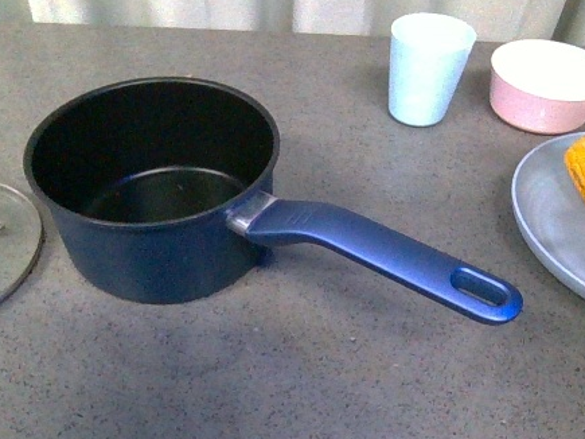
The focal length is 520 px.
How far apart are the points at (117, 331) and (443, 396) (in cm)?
22.6
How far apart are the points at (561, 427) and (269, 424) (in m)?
0.184
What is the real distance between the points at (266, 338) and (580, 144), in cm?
31.4
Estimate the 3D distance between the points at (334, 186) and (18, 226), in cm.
27.0
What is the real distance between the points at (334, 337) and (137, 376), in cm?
13.5
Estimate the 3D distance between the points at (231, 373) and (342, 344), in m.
0.079
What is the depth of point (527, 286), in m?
0.405
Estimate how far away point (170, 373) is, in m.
0.347
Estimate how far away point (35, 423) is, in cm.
32.3
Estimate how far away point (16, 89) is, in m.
0.570
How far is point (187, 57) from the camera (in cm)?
62.0
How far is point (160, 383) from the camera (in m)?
0.344
